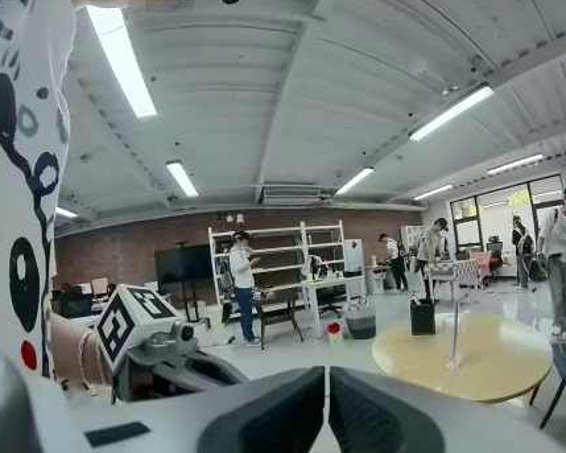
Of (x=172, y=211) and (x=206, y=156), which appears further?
(x=172, y=211)

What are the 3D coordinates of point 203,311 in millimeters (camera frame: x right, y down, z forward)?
(-1867, 1830, 4257)

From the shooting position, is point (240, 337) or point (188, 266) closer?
point (240, 337)

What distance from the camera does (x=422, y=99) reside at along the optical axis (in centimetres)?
204.9

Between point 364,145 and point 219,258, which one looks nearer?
point 364,145

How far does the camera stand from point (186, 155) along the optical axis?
3.206 metres

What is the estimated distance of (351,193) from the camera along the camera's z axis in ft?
16.620

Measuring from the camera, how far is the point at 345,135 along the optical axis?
302.3 cm

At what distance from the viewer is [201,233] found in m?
4.732

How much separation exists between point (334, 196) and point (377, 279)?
249.7 cm

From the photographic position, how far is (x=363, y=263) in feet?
16.002

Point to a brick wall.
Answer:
[127, 262]

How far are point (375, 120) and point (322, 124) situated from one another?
29.87 inches

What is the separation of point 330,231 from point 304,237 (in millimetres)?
822

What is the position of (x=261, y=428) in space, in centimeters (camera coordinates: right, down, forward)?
(-1.2, 6.9, 4.9)

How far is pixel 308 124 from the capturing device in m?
2.786

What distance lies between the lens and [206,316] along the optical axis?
4.136 metres

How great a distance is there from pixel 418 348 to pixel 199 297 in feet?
15.298
